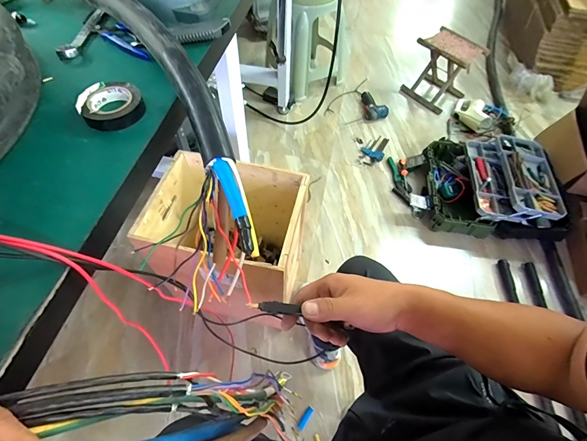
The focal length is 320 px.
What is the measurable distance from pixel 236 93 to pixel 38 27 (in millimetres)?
452

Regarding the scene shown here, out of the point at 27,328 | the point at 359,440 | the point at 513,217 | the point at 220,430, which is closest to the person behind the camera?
the point at 27,328

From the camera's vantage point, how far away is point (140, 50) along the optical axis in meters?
0.483

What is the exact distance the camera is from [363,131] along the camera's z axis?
5.533 ft

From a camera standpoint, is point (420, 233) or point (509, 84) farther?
point (509, 84)

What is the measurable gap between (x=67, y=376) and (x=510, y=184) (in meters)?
1.726

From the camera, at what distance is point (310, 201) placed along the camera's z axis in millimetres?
1402

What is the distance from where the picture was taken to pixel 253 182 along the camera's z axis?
915 mm

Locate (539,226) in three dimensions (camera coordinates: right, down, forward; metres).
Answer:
(0.954, 0.023, 1.254)

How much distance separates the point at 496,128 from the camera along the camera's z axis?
168.7 cm

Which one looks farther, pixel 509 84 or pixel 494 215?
pixel 509 84

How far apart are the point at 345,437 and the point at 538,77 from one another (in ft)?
7.539

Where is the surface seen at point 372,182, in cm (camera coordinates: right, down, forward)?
(36.2, -17.7, 148.7)

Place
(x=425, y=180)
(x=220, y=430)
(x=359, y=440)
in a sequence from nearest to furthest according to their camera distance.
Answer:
(x=220, y=430), (x=359, y=440), (x=425, y=180)

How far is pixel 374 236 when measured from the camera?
4.388 feet

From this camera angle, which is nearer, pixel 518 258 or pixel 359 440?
pixel 359 440

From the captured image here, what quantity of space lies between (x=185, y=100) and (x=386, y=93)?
71.14 inches

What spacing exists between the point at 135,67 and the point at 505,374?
0.616m

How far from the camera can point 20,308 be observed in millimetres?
270

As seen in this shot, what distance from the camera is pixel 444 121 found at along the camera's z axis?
5.822ft

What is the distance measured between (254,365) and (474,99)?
71.78 inches

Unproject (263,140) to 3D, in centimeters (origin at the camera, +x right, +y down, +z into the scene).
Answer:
(-15.4, -40.6, 164.3)

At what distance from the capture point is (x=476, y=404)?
0.440 metres
